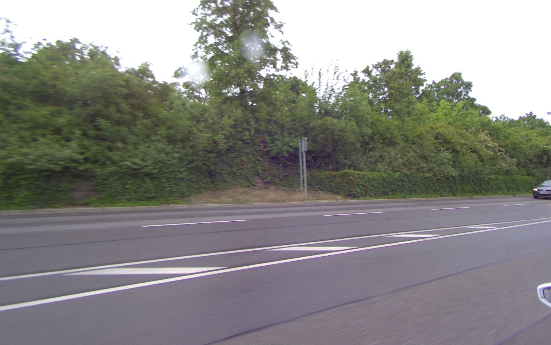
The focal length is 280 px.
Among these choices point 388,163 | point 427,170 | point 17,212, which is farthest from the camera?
point 427,170

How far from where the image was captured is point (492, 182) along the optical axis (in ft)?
73.1

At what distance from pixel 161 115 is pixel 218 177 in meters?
3.88

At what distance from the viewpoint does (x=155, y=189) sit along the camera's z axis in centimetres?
1128

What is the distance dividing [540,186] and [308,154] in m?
18.4

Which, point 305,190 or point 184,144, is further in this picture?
point 305,190

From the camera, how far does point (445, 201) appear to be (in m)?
15.2

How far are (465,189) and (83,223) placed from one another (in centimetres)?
2295

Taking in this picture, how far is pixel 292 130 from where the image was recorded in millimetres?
17078

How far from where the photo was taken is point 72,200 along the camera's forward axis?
10.0 meters

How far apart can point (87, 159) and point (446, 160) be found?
73.7ft

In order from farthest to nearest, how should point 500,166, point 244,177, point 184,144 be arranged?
point 500,166 → point 244,177 → point 184,144

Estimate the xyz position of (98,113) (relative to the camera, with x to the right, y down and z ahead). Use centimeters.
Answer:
(-713, -234, 1127)

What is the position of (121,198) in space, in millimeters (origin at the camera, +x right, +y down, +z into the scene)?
(-5869, 865, 10637)

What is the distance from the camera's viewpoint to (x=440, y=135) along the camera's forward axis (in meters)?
21.5

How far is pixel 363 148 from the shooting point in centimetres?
1852

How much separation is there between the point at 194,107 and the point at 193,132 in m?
1.31

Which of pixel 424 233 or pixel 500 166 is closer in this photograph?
pixel 424 233

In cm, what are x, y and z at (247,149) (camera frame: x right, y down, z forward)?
(-160, -131, 1507)

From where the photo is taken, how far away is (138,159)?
428 inches

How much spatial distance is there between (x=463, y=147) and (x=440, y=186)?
526 centimetres

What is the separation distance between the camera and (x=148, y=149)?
447 inches

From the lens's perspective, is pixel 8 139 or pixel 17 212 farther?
pixel 8 139
